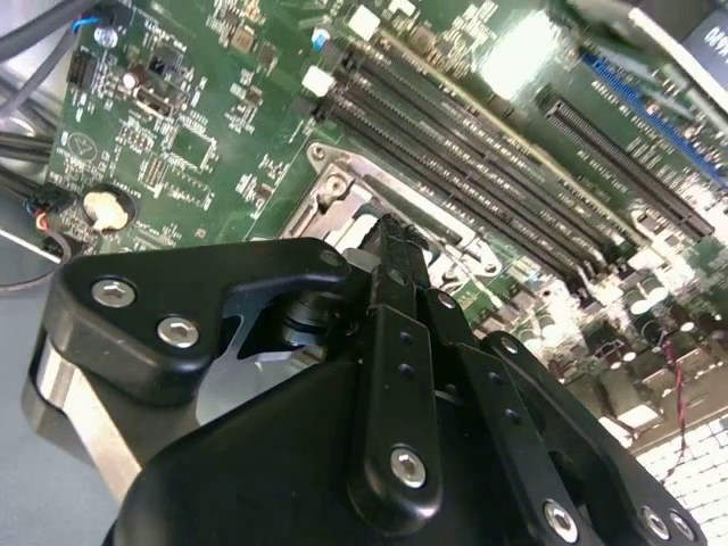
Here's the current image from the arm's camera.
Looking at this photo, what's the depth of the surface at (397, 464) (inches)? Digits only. 2.5
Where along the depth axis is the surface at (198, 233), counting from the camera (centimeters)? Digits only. 21.3
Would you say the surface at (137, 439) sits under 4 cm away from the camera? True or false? false
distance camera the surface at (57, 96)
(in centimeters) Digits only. 19.3
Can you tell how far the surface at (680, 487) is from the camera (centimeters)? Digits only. 20.3
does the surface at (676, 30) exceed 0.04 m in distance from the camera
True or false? true
